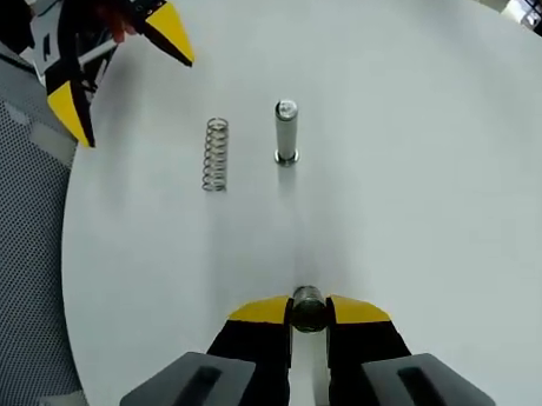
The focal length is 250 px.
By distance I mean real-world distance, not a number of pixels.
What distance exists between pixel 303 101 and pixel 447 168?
12.8 cm

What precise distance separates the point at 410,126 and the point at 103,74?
0.33 metres

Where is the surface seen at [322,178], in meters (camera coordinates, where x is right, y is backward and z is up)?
(0.034, -0.165, 0.017)

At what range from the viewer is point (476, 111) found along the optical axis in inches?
6.90

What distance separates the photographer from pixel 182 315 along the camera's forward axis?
0.14m

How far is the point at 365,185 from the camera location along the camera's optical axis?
0.530 ft

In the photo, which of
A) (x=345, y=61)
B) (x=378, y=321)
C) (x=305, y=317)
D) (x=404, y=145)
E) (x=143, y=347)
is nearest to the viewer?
(x=378, y=321)

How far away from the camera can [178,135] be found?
0.18 meters

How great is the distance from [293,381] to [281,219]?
0.355 feet

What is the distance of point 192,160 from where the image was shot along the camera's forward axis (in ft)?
0.57

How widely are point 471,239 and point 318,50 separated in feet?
0.70

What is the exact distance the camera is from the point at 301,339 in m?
0.14

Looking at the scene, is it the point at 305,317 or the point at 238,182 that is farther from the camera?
the point at 238,182

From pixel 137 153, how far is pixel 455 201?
0.838ft

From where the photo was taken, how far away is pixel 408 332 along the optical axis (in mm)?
131

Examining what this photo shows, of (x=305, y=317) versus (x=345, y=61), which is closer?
(x=305, y=317)

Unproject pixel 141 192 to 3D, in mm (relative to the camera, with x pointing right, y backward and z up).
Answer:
(-98, -171, 7)

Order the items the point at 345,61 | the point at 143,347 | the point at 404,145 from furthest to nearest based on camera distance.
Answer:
1. the point at 345,61
2. the point at 404,145
3. the point at 143,347

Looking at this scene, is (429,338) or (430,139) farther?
(430,139)

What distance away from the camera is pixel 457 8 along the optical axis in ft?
0.76

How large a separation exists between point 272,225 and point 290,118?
7.0cm

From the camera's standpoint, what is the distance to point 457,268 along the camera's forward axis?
0.14 m

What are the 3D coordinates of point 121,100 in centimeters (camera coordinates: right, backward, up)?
(-15.2, -20.1, 9.8)
